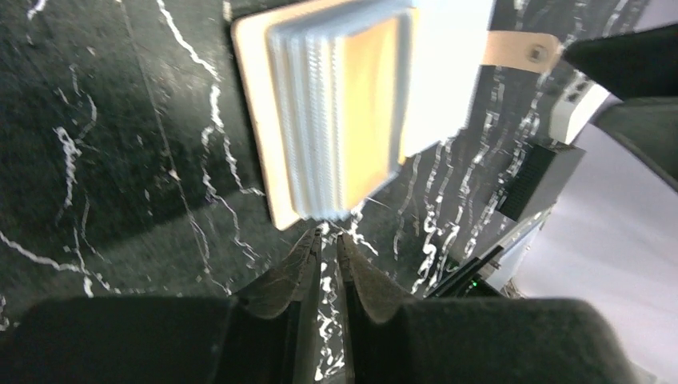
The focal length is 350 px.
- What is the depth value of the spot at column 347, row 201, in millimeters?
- About 174 mm from the camera.
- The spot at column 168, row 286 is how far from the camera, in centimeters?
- Close to 16.2 cm.
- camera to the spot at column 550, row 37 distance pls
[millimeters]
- It's 196 mm away.
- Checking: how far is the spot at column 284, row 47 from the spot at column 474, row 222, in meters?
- 0.358 m or so.
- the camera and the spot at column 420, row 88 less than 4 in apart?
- No.
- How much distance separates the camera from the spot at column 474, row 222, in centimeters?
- Maybe 41.7 cm.
